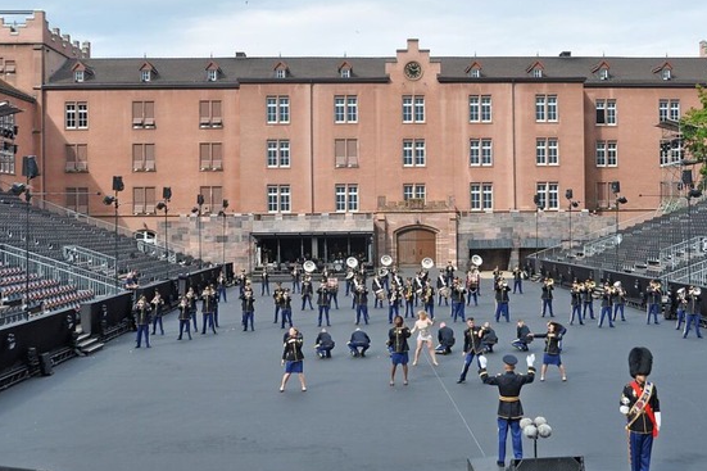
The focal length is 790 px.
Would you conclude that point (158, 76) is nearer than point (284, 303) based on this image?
No

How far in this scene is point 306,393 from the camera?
18577 millimetres

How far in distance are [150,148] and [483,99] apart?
91.8ft

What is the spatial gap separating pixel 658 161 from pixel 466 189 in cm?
1744

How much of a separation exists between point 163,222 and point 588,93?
37.7 metres

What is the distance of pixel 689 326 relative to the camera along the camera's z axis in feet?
90.7

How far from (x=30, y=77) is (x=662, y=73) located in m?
54.2

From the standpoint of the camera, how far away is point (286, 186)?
6438 cm

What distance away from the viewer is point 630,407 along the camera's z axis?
1188 cm

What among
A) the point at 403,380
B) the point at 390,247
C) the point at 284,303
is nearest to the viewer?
the point at 403,380

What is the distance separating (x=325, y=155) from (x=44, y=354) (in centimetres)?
4453

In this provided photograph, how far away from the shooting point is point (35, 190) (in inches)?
2555

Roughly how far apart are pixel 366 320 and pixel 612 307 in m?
10.0

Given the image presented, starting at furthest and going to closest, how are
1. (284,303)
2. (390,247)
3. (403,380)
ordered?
(390,247) > (284,303) > (403,380)

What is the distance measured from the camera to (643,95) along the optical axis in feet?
223

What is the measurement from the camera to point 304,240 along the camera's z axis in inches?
2443

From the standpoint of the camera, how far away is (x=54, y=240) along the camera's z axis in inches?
1658

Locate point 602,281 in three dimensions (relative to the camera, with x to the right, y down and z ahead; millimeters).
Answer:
(13486, 2500, 42860)

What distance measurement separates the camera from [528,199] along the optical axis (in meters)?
65.0

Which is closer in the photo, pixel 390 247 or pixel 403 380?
pixel 403 380

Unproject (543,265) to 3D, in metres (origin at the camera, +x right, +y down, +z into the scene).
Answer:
(13.36, 2.07, 55.57)

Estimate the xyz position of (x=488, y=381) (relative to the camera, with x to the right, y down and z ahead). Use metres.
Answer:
(2.22, 2.40, 13.01)
